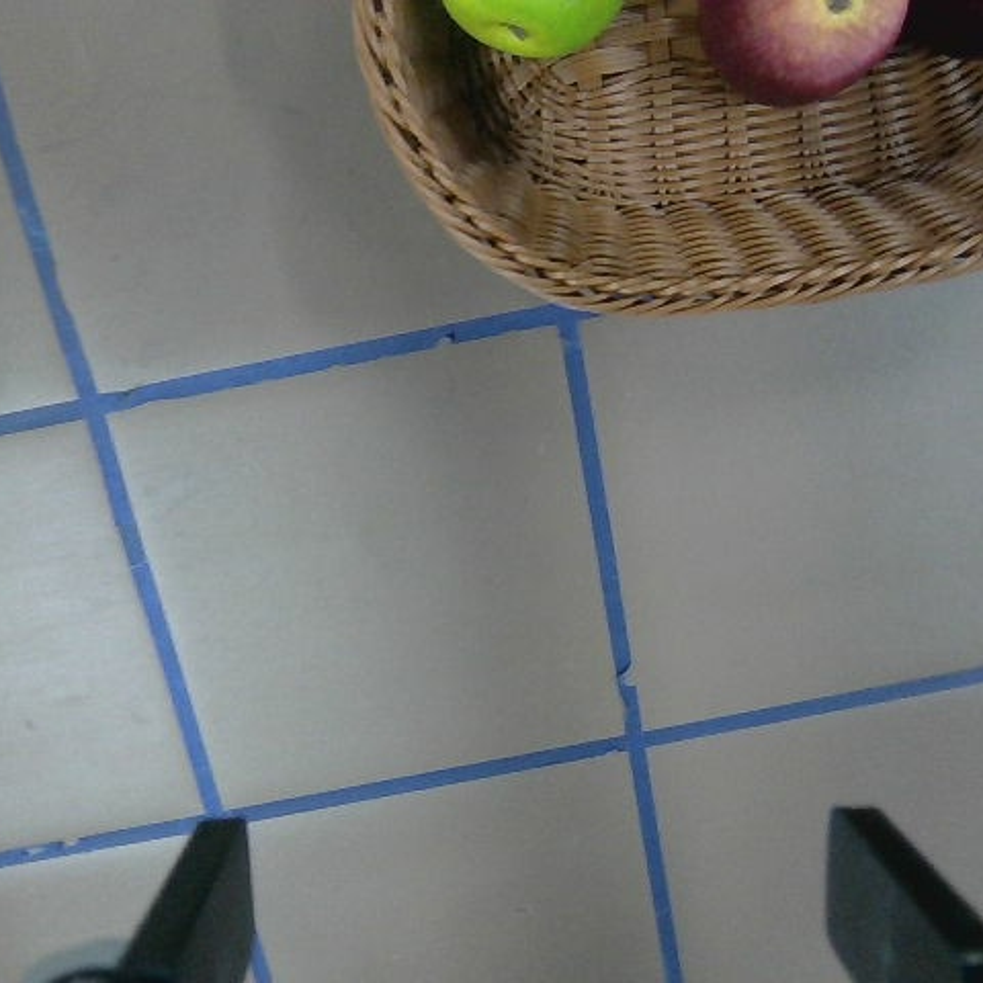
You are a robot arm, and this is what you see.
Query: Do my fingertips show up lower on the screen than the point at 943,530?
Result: yes
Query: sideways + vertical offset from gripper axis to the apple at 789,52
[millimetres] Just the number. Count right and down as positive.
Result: (111, -201)
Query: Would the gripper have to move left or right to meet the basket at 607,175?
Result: right
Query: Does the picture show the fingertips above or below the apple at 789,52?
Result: below
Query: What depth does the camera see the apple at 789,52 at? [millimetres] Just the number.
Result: 360
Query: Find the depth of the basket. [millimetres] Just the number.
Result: 430
